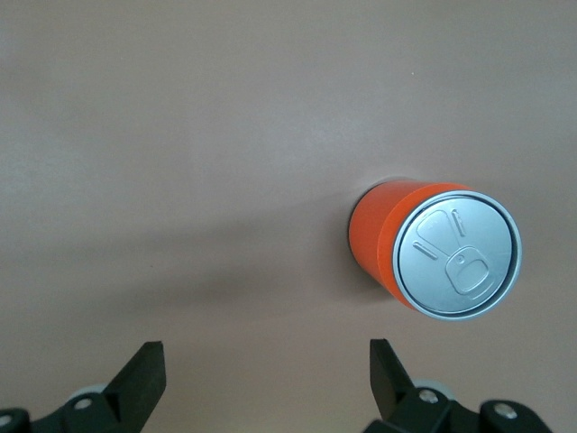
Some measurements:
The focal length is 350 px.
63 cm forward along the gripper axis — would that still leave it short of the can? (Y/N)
N
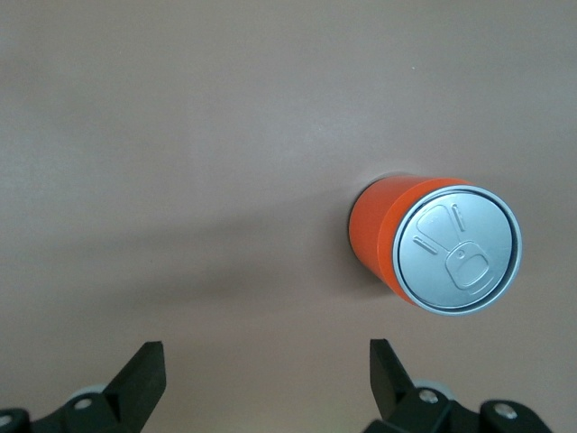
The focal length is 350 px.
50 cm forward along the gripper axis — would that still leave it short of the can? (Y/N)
N
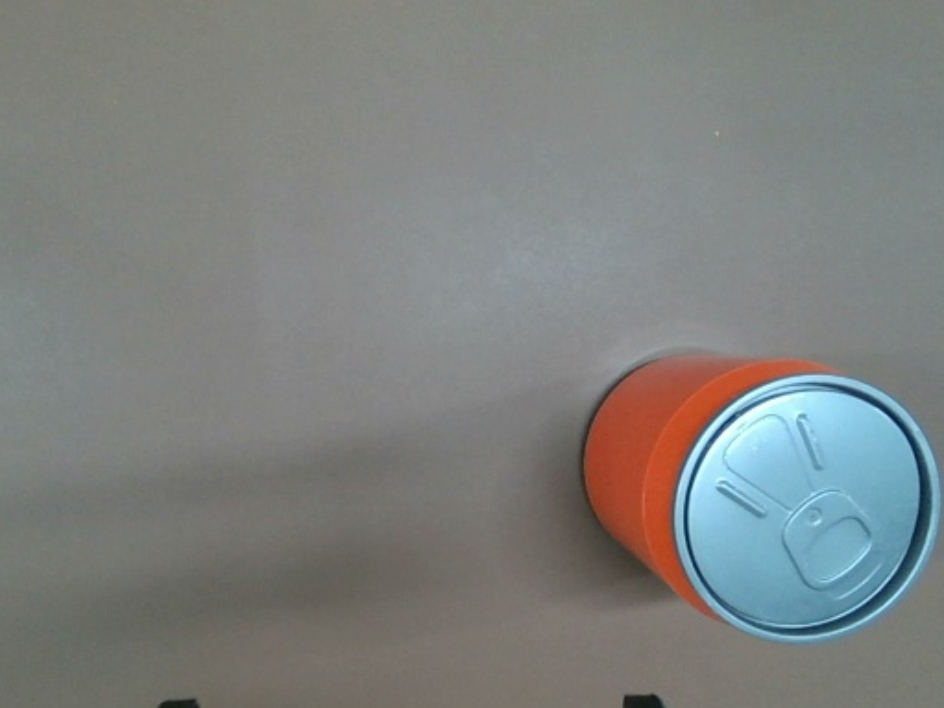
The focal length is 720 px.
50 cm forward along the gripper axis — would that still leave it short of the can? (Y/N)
N
